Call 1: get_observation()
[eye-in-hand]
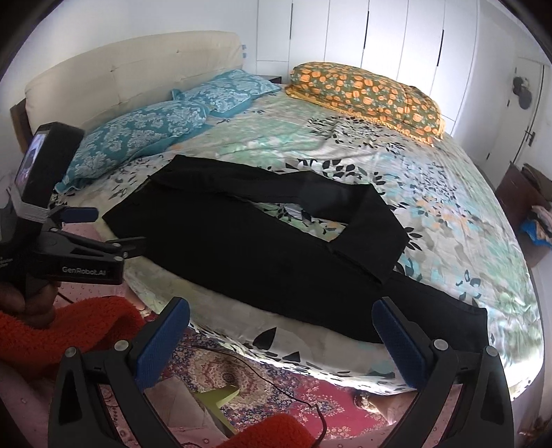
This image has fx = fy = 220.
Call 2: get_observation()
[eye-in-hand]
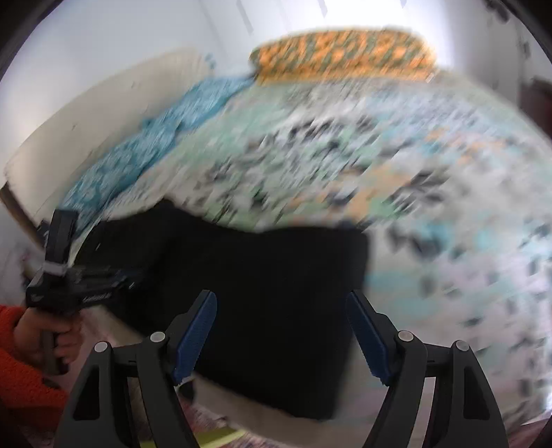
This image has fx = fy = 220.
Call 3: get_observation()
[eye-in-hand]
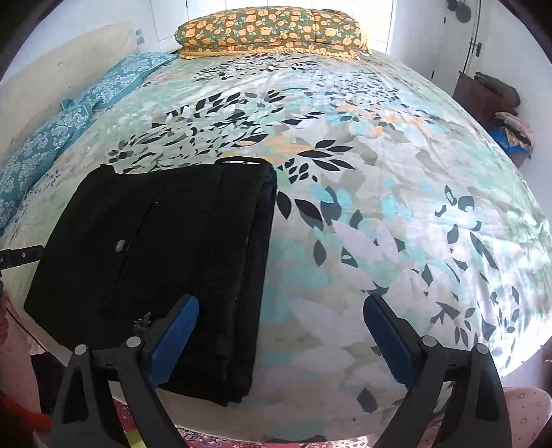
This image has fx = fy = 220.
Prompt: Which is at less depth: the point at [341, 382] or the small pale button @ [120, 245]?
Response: The point at [341, 382]

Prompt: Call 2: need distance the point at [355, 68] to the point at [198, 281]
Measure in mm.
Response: ~1088 mm

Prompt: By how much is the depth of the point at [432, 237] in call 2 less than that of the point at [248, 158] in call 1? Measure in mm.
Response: 489 mm

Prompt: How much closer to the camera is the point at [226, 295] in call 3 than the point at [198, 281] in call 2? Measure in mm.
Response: 126 mm

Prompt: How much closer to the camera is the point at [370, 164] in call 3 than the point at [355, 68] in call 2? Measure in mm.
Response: 510 mm

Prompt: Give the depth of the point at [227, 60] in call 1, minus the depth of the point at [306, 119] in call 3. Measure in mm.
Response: 928 mm

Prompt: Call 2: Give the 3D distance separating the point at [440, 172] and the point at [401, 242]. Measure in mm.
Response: ~169 mm

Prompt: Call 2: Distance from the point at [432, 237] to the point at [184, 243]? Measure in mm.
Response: ~330 mm

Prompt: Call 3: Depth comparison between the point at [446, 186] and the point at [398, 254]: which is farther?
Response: The point at [446, 186]

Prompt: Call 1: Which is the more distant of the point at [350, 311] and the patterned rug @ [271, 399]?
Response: The patterned rug @ [271, 399]

